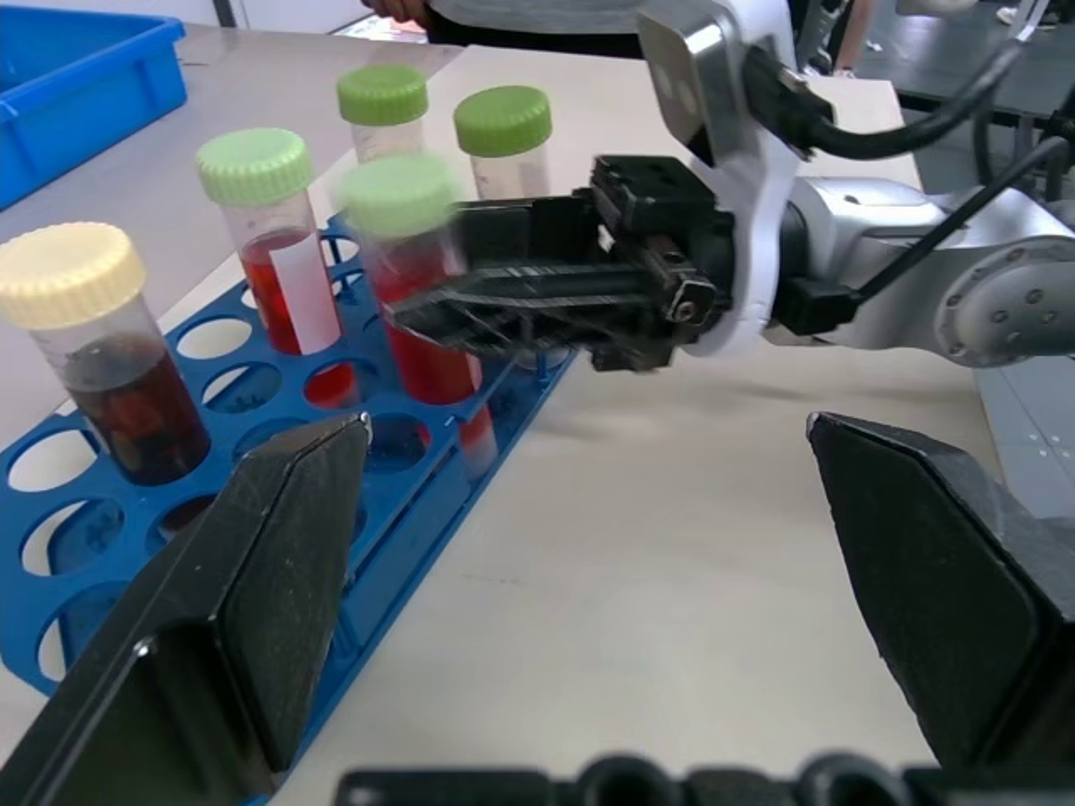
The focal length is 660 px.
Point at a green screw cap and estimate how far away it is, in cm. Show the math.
Location: (378, 93)
Edges: (339, 98), (426, 92)
Apparent size = sqrt((426 - 339)^2 + (98 - 92)^2) = 87 px
Physical size ≈ 3.3 cm
Depth = focal length * physical size / apparent size = 660 * 3.3 / 87 = 25.0 cm
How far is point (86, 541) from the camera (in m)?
0.207
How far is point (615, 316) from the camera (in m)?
0.200
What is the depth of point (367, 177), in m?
0.191
